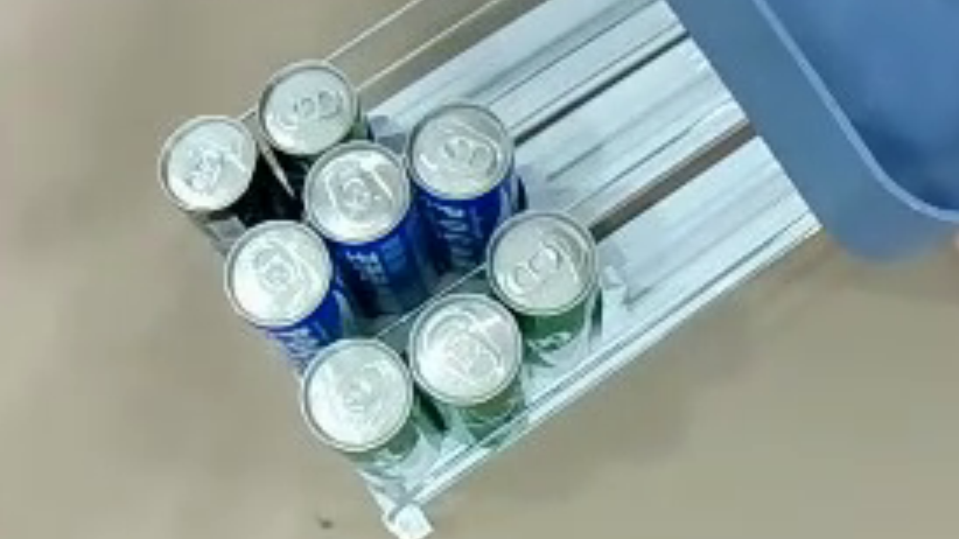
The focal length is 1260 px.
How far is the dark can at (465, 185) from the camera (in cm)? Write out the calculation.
Actual size ≈ 4.8 cm
Opposite edges: (417, 198), (515, 173)
Size in the image = √((515 − 417)² + (198 − 173)²) = 101 px
Depth = focal length × actual size / size in the image = 1260 × 4.8 / 101 = 59.9 cm
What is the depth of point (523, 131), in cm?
74.5
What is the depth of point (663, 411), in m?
0.699
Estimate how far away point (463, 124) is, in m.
0.601
